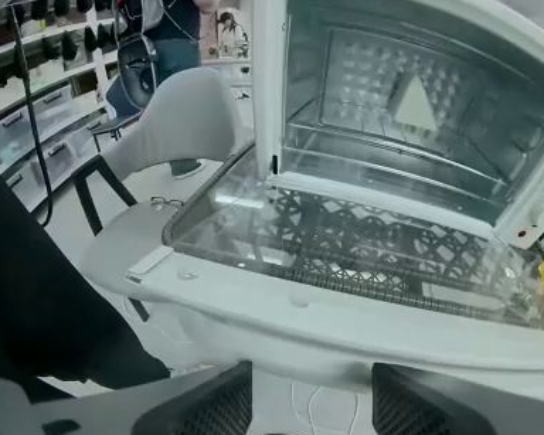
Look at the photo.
If I'm looking through this camera, how far away is the spot at pixel 353,95? Answer in a sentence.
The scene depth at the spot at pixel 353,95 is 38.9cm.
I'd like the distance from the camera to the spot at pixel 145,145. Answer in a sentence.
The z-distance from the camera to the spot at pixel 145,145 is 67.8cm.
What's the range from the camera to the spot at pixel 291,394? Answer in a sentence.
The range from the camera to the spot at pixel 291,394 is 57.8cm.
What's the distance to the spot at pixel 190,203 from the camera position? Answer in a sentence.
The image puts the spot at pixel 190,203 at a depth of 29.8cm.
Looking at this photo, what's the depth of the spot at pixel 223,87? Answer in a sentence.
The spot at pixel 223,87 lies at roughly 58.0cm from the camera.
Which of the spot at pixel 488,194 or the spot at pixel 343,116 is the shorter distance from the camera? Answer in a sentence.
Looking at the spot at pixel 488,194 and the spot at pixel 343,116, the camera sits closer to the spot at pixel 488,194.
